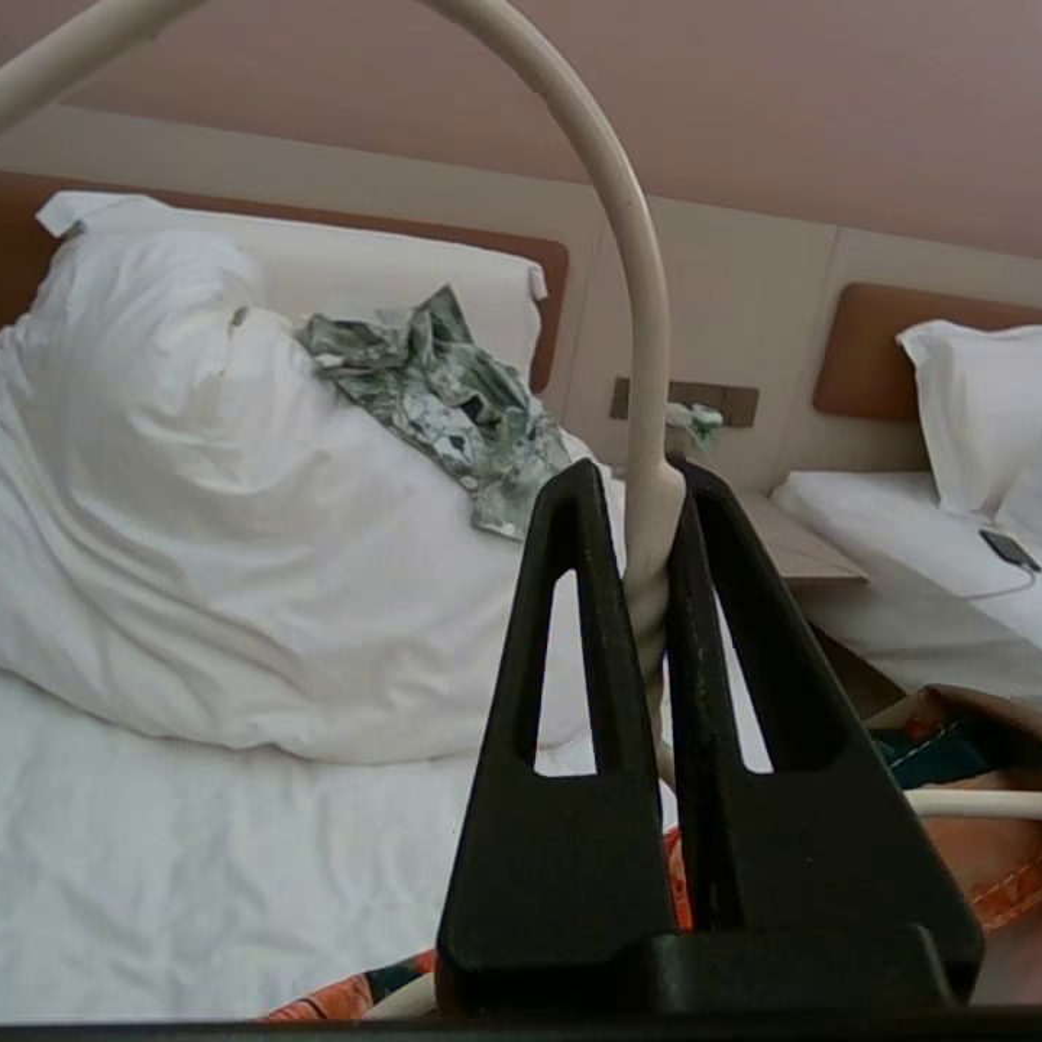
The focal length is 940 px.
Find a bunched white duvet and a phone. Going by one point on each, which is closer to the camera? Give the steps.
Bunched white duvet: at (157, 507), depth ≈ 90.9 cm
Phone: at (1010, 550), depth ≈ 180.3 cm
Compare the depths: 90.9 < 180.3
Closer: bunched white duvet
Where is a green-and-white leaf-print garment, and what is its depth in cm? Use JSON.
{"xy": [437, 390], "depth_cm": 101.2}
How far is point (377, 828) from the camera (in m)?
0.846
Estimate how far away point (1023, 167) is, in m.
2.080
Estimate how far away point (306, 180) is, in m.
1.588
